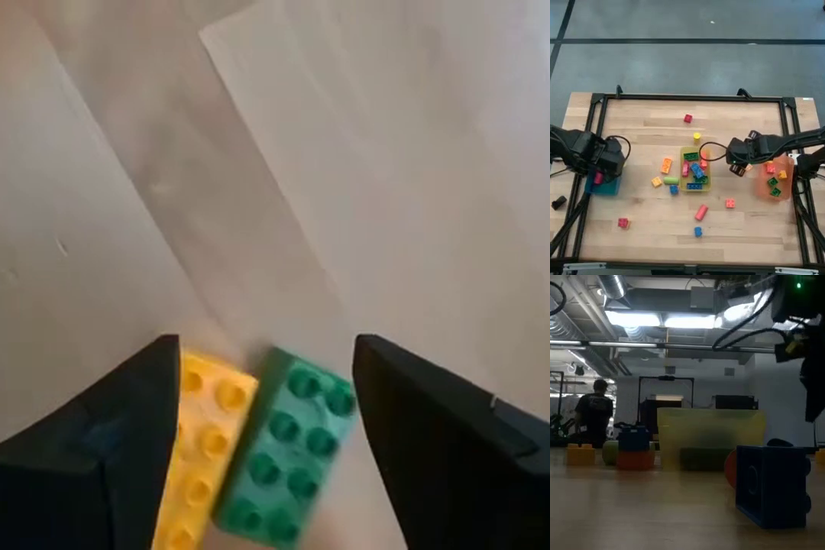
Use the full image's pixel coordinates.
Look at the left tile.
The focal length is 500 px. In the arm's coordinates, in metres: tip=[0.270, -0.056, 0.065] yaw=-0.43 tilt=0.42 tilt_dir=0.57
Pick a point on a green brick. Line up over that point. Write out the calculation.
Green brick: pixel (290, 443)
Spot straight below the gripper: (207, 325)
Error right in the image: about 0.026 m
Error up in the image: about -0.040 m
Image right, in the arm's axes = (cos(yaw), sin(yaw)) = (cos(-0.43), sin(-0.43)) = (0.909, -0.417)
Image up, in the arm's axes = (-sin(yaw), cos(yaw)) = (0.417, 0.909)
Move = error right * image right + error up * image up = 0.026 * (0.909, -0.417) + (-0.040) * (0.417, 0.909) = (0.007, -0.047) m
New position = tip + move = (0.270, -0.056) + (0.007, -0.047) = (0.277, -0.103) m
Distance to move = sqrt(0.007^2 + (-0.047)^2) = 0.048 m
Already lined up (within 0.02 m)? 0.048 >= 0.02, so no
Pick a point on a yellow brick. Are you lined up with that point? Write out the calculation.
Yellow brick: pixel (196, 443)
Spot straight below the gripper: (207, 325)
Error right in the image: about -0.007 m
Error up in the image: about -0.036 m
Image right, in the arm's axes = (cos(yaw), sin(yaw)) = (cos(-0.43), sin(-0.43)) = (0.909, -0.417)
Image up, in the arm's axes = (-sin(yaw), cos(yaw)) = (0.417, 0.909)
Move = error right * image right + error up * image up = -0.007 * (0.909, -0.417) + (-0.036) * (0.417, 0.909) = (-0.021, -0.030) m
New position = tip + move = (0.270, -0.056) + (-0.021, -0.030) = (0.249, -0.086) m
Distance to move = sqrt((-0.021)^2 + (-0.030)^2) = 0.037 m
Lined up (within 0.02 m)? 0.037 >= 0.02, so no
